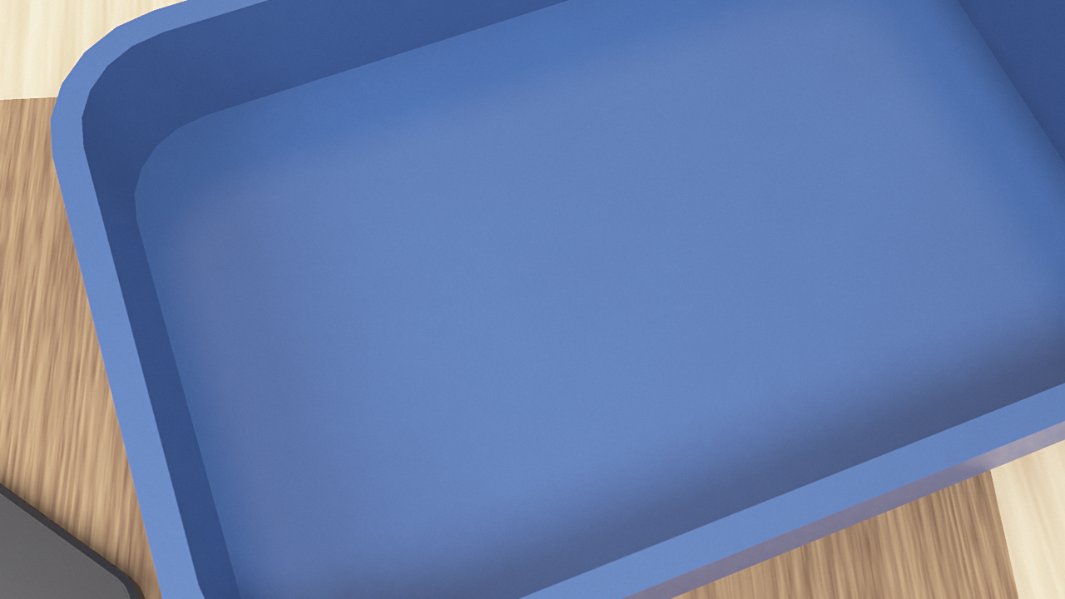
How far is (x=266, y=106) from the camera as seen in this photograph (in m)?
0.319

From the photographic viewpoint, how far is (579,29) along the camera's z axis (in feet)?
1.079

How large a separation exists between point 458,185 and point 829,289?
0.344 feet

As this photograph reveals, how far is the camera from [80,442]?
0.929ft

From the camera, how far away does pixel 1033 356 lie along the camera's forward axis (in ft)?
0.946

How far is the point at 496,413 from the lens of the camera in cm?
28.3

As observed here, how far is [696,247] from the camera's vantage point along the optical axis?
11.85 inches

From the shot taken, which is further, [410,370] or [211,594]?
[410,370]

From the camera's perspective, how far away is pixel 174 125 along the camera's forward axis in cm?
31.4

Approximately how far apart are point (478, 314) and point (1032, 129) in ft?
0.546

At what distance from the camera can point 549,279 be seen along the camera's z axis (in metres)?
0.297

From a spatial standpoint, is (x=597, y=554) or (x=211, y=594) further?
(x=597, y=554)

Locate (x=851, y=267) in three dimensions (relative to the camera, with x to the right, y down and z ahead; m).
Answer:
(0.086, -0.009, 0.299)

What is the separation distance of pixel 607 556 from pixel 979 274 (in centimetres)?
12.6

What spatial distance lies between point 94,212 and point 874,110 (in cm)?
21.2

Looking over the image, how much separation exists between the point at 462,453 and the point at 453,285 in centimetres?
4.6

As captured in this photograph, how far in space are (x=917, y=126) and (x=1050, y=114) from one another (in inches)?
1.40

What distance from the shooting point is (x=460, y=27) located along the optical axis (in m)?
0.326

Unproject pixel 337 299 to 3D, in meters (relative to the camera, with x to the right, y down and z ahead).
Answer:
(-0.052, 0.000, 0.295)

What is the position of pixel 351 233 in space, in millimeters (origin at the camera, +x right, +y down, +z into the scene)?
(-49, -18, 303)
